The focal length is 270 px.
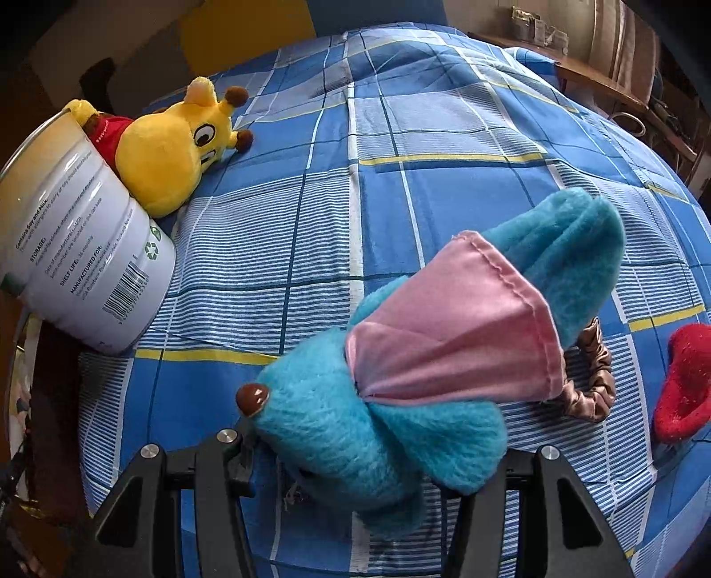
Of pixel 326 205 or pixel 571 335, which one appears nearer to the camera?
pixel 571 335

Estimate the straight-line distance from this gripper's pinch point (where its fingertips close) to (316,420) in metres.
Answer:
0.06

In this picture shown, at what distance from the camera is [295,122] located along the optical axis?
10.42 inches

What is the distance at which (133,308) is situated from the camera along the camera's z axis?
0.496 feet

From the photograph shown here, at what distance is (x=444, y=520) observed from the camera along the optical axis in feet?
0.29

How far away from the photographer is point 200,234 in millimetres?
196

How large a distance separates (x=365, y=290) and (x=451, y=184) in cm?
10.7

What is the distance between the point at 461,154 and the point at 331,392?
0.701 feet

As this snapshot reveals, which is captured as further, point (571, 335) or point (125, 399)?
point (125, 399)

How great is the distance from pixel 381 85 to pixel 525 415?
38.7 cm

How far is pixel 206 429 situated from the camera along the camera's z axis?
0.13 meters

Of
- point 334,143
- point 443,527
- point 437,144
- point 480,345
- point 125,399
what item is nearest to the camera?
point 480,345

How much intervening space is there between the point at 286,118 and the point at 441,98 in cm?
19.2

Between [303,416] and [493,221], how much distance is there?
0.534 feet

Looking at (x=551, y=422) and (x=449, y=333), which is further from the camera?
(x=551, y=422)

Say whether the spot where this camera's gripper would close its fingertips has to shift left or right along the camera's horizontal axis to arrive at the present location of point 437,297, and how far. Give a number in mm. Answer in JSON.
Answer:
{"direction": "right", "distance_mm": 23}

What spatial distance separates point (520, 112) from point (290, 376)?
34.1cm

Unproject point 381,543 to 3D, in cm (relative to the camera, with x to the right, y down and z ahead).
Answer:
(1.4, 10.3, 8.8)

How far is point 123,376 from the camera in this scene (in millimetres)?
152

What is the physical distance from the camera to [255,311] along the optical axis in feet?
0.51

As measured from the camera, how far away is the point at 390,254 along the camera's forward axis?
15.7 centimetres

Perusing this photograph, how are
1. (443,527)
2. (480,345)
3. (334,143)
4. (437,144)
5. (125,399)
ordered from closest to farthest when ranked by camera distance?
(480,345), (443,527), (125,399), (437,144), (334,143)

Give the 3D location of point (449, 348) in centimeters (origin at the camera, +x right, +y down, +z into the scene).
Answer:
(2.5, 1.0, 6.5)

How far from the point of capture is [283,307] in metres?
0.15

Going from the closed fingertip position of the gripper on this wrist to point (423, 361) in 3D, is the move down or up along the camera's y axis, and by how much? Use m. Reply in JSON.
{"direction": "up", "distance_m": 0.023}

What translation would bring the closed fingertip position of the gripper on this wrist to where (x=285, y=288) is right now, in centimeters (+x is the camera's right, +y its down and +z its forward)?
(-3.9, -5.0, 3.0)

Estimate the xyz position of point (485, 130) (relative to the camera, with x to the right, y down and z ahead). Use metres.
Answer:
(0.132, -0.174, 0.196)
